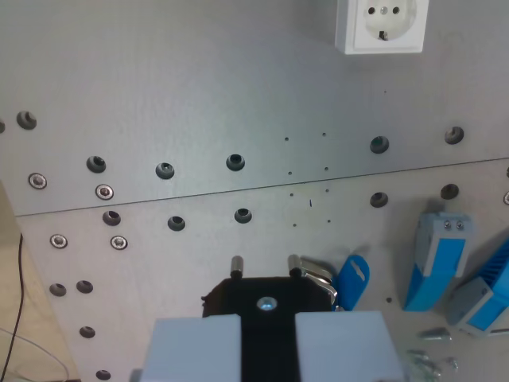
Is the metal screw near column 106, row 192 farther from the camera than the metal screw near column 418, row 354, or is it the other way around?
The metal screw near column 418, row 354 is more distant.
